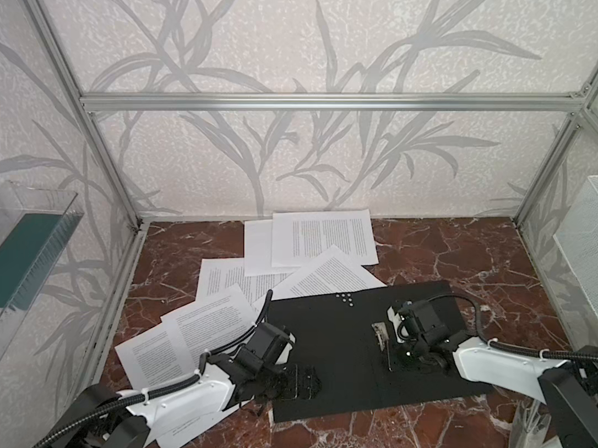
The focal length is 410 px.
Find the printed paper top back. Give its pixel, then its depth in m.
(299, 238), 1.191 m
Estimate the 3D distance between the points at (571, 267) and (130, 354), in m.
1.013
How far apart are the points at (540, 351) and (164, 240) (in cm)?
99.2
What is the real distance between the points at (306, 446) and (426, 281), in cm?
53.1
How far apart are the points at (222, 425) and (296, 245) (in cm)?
52.2
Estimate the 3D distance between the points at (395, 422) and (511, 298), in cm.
47.2
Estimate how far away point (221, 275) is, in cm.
110.7
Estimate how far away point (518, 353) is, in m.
0.564
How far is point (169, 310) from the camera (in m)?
1.031
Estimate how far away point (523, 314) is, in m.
1.036
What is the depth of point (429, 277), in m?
1.107
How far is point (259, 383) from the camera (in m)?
0.685
